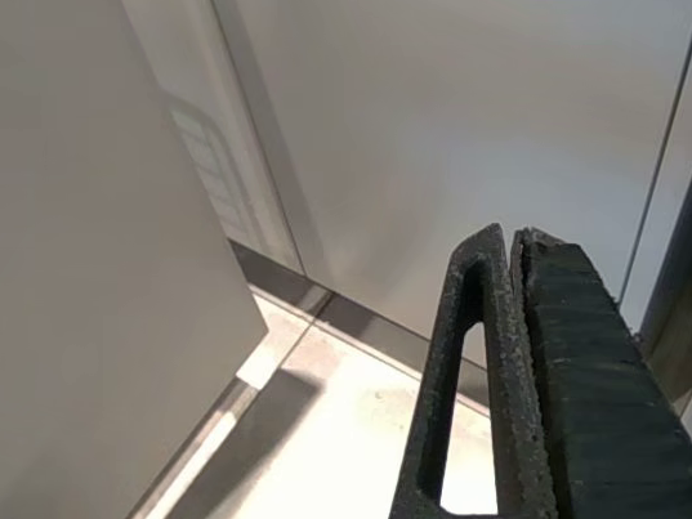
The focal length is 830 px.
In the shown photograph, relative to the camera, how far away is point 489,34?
16.27 inches

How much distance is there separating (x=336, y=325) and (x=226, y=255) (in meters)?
0.22

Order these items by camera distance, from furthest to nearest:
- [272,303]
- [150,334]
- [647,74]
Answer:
[272,303]
[150,334]
[647,74]

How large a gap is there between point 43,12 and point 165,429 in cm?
41.2

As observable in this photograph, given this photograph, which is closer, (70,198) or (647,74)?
(647,74)

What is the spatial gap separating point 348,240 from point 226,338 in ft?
0.52

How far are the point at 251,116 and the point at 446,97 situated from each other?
0.688ft

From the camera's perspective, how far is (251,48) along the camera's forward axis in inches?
22.17

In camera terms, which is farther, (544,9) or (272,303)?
(272,303)

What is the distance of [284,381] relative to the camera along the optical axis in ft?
2.89

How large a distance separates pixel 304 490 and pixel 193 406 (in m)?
0.14

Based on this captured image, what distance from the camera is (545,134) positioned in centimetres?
44.0

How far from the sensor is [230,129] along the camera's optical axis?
2.236 feet

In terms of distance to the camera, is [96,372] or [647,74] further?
[96,372]

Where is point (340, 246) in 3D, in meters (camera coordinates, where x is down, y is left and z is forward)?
(-0.011, 0.003, 0.718)

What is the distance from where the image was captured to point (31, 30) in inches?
17.99

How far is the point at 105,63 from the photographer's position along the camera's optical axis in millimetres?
507

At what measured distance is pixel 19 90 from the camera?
46.8cm

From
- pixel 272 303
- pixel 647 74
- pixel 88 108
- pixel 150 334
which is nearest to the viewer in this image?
pixel 647 74

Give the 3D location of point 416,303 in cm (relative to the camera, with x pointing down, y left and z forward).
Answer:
(3.9, -6.3, 72.7)

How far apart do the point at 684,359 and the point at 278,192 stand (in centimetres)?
35.8

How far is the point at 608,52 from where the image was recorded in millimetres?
374

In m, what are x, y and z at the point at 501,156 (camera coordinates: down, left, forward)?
(-0.060, -0.091, 0.479)
